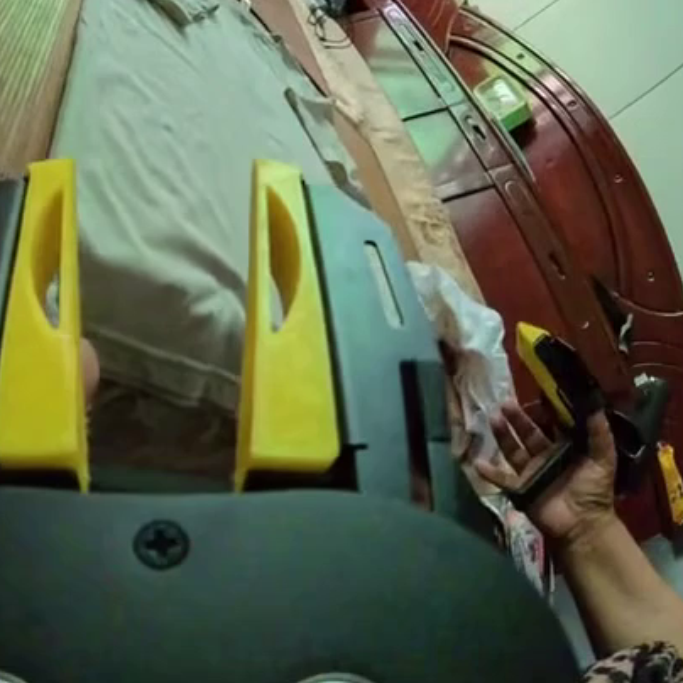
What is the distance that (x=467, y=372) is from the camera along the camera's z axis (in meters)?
0.928

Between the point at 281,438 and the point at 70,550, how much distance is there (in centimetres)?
3.4

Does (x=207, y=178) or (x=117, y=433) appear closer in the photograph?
(x=117, y=433)

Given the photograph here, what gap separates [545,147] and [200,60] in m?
1.419

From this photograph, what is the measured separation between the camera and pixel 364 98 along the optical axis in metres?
1.498

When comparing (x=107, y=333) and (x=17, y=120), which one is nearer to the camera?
(x=17, y=120)

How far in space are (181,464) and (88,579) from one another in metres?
0.392

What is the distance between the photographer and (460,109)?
5.197 feet

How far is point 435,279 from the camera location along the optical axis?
0.925 metres

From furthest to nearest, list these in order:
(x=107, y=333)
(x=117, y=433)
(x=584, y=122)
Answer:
1. (x=584, y=122)
2. (x=117, y=433)
3. (x=107, y=333)

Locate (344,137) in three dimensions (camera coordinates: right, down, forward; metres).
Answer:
(0.024, -0.470, 1.080)

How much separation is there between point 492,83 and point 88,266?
1843 mm

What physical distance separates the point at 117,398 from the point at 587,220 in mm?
1533

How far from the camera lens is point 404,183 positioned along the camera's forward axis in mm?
1350

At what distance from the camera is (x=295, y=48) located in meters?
1.054

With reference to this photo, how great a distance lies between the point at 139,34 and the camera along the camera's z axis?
38.4 centimetres

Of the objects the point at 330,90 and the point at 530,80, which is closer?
the point at 330,90

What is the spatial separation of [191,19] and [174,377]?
520 millimetres

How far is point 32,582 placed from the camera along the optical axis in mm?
46

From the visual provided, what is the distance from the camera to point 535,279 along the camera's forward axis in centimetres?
132.6

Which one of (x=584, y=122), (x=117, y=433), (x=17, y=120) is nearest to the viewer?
(x=17, y=120)

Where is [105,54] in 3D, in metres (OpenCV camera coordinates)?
(-0.190, -0.237, 0.314)

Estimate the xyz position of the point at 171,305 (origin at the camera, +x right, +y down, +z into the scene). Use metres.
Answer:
(-0.110, -0.021, 0.302)
